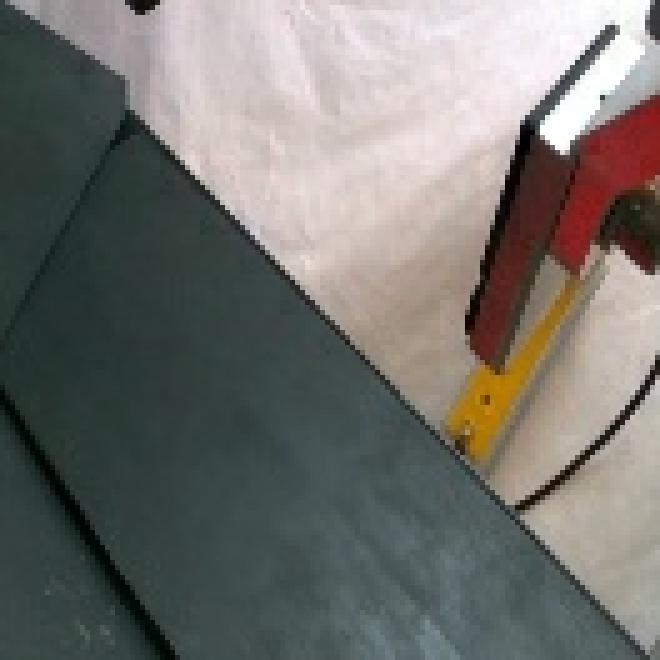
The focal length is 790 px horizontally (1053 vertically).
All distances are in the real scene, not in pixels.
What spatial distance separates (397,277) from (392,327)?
0.030 metres

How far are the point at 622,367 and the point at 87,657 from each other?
0.396 meters

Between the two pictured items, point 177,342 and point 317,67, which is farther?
point 317,67

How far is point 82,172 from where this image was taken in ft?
2.006

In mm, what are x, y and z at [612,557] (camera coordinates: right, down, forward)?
(196, 119, 570)

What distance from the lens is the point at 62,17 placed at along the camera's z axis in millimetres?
853

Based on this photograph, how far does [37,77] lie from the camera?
572 mm

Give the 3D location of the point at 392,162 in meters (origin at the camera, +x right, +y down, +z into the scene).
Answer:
(0.050, -0.103, 0.641)

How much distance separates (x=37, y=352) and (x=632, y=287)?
16.78 inches

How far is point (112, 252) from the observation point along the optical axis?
57.7 centimetres

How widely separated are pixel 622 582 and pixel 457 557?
153mm

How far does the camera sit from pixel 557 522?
1.920 ft

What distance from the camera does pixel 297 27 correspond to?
705 mm

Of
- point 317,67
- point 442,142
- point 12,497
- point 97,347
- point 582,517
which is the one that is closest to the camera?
point 12,497

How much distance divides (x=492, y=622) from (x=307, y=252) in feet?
0.915

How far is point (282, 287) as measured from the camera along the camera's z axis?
574 mm

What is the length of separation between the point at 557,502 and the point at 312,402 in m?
0.194

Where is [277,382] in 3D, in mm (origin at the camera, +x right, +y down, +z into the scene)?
(-36, 26, 533)

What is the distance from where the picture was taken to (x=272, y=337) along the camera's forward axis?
1.807 feet

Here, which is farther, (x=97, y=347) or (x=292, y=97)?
(x=292, y=97)

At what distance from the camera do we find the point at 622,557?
0.567 metres

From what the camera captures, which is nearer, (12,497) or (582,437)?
(12,497)

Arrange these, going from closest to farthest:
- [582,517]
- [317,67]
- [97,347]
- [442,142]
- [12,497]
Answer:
[12,497] < [97,347] < [582,517] < [442,142] < [317,67]
